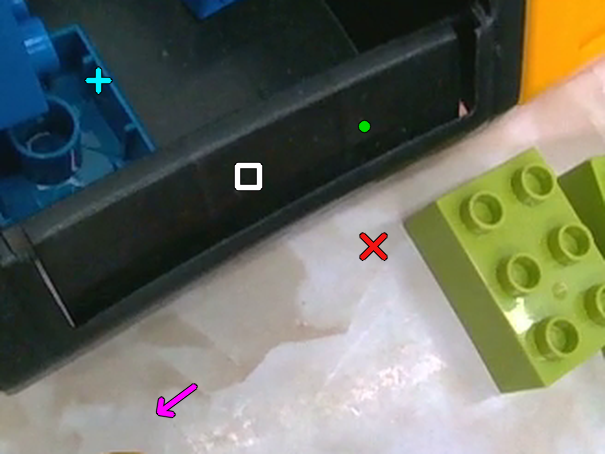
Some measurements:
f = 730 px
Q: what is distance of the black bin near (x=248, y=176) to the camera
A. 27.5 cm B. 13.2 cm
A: B
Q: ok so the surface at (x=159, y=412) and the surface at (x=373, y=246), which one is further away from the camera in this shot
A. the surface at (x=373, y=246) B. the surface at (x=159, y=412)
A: A
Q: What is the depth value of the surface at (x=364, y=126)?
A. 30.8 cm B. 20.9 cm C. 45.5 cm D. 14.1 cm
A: D
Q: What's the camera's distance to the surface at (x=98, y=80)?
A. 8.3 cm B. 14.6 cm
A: B
